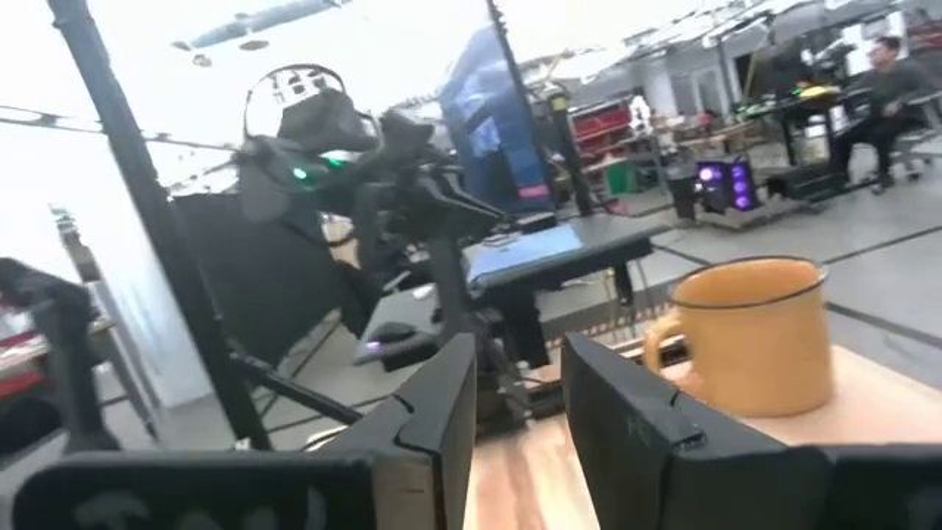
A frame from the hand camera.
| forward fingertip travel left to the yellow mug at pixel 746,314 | 208 millimeters |
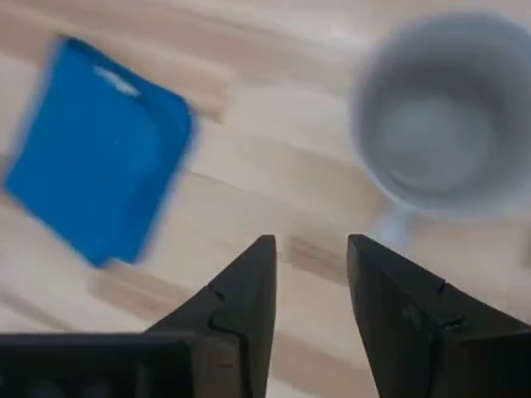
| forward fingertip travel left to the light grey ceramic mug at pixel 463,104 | 182 millimeters |
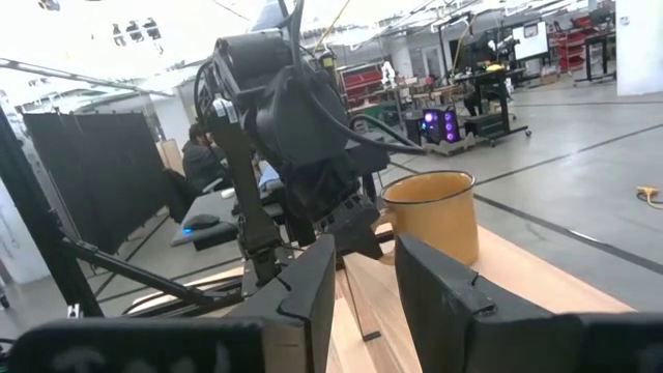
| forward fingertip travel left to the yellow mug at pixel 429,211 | 241 millimeters |
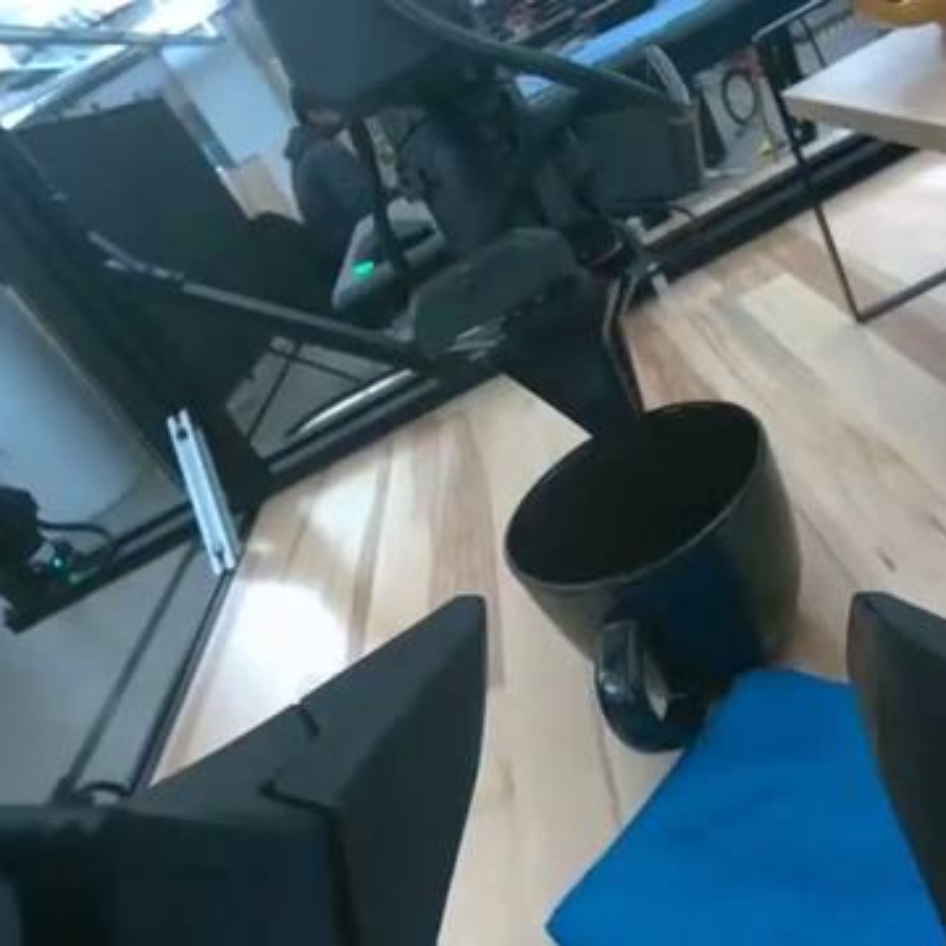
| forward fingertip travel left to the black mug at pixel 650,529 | 257 millimeters |
